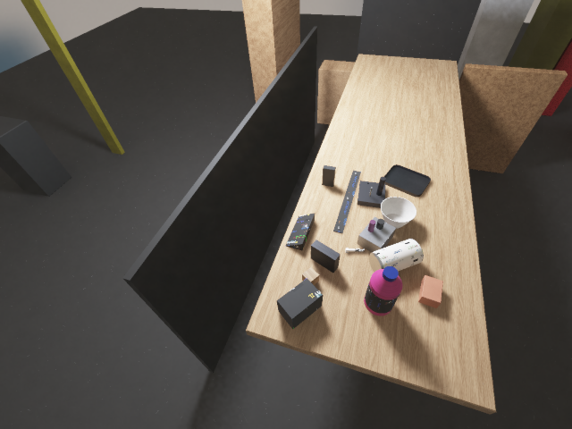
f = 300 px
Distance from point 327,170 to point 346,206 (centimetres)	13.3
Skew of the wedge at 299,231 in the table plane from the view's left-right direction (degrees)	70
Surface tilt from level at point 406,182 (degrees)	1
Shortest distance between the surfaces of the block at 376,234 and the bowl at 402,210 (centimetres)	0.9
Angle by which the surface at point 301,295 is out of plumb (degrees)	90
